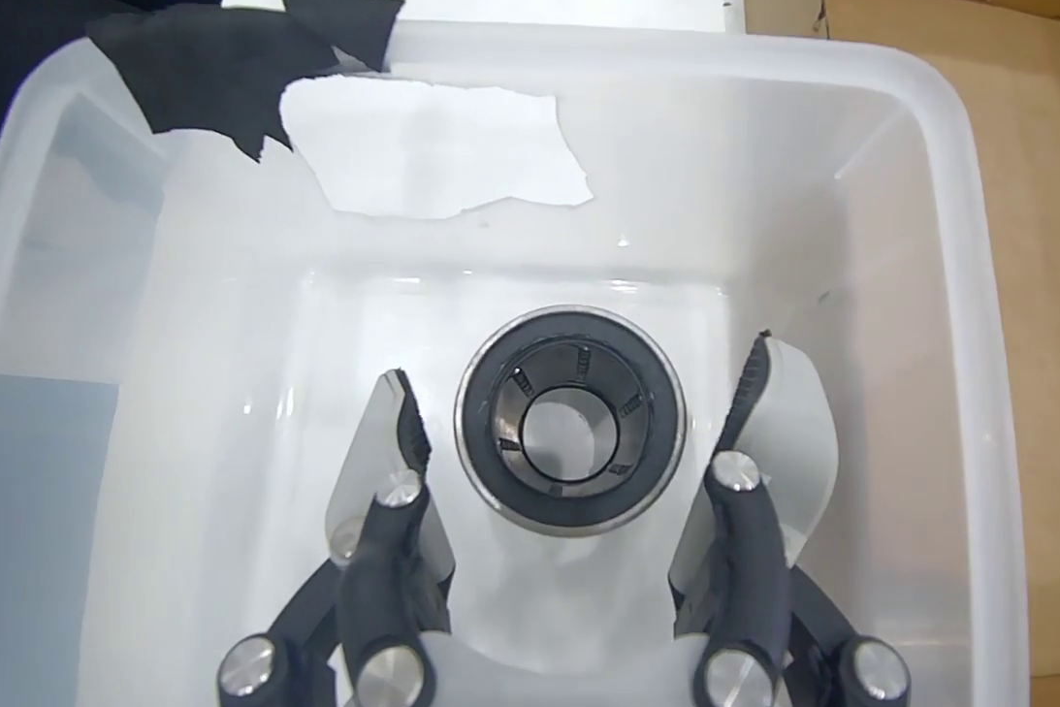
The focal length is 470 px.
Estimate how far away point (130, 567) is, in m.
0.154
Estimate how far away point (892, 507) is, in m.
0.093
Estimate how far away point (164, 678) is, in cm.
14.7
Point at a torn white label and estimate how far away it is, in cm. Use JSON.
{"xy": [388, 147], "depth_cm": 11.5}
